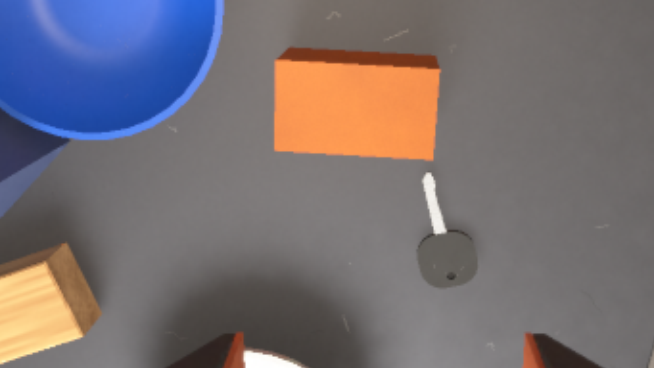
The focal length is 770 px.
**Question:** Determine the distance from the key at (445, 248) to the block at (355, 102). Round it. Spell it out.
**Answer:** Nine centimetres.

**Question:** Which has more distance from the camera: the block at (355, 102) or pixel (474, 242)?
**Answer:** Pixel (474, 242).

**Question:** Please tell me the depth of the key at (445, 248) as seen from the camera. Round it. Spell it out.
**Answer:** Thirty-six centimetres.

**Question:** How far are pixel (461, 267) and pixel (635, 184) from each other? Round it. Spell it out.
**Answer:** Nine centimetres.

**Question:** how far away is pixel (52, 286) from pixel (41, 269)
Round it. Spell it out.
**Answer:** One centimetre.

**Question:** How far off is pixel (461, 267) from whoever took this picture? Round it. Spell it out.
**Answer:** Thirty-six centimetres.

